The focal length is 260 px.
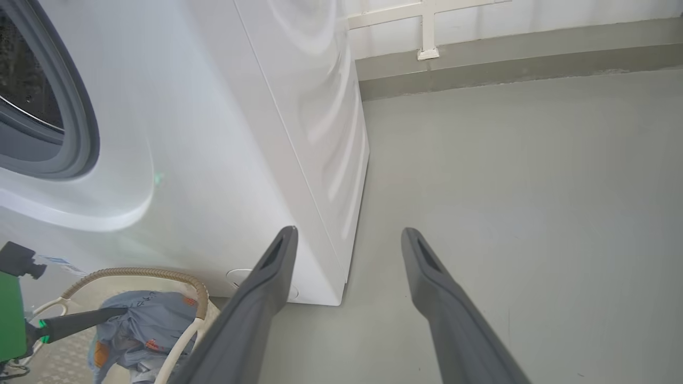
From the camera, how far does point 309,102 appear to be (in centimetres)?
28.3

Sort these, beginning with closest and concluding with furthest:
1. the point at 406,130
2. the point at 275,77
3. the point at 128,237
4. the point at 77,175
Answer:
the point at 275,77
the point at 77,175
the point at 128,237
the point at 406,130

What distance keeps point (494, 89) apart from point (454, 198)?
0.463 meters

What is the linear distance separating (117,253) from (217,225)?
0.752 feet

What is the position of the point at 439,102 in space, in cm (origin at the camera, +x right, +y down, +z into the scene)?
(28.8, -27.1, 77.2)

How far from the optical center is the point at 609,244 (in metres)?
0.365

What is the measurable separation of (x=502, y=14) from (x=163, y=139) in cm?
103.1

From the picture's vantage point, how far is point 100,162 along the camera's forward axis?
0.866 ft

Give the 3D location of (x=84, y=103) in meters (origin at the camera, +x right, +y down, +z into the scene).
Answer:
(-0.221, -0.077, 0.210)

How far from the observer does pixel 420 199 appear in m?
0.517

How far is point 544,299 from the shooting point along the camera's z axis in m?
0.336

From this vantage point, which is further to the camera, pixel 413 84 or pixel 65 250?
pixel 413 84

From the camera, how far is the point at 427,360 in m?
0.319

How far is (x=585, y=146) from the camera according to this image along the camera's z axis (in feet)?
1.684

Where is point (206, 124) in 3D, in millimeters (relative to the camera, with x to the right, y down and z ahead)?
(-97, -49, 183)

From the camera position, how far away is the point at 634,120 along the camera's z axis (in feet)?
1.752

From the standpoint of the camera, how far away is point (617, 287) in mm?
323

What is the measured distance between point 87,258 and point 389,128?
2.305ft

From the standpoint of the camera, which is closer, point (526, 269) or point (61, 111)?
point (61, 111)

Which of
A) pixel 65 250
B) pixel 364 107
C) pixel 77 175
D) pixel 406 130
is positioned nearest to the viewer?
pixel 77 175

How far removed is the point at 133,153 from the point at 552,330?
50.3cm

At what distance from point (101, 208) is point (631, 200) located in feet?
2.575

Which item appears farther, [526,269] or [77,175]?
[526,269]
